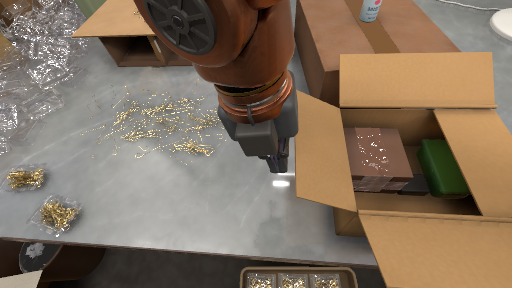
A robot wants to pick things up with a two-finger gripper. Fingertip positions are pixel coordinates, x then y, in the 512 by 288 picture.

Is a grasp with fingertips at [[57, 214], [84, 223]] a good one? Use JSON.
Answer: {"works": false, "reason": "blocked"}

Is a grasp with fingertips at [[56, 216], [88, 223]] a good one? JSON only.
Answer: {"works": false, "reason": "blocked"}

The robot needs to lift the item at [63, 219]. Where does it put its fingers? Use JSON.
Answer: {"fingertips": [[62, 234], [78, 205]]}

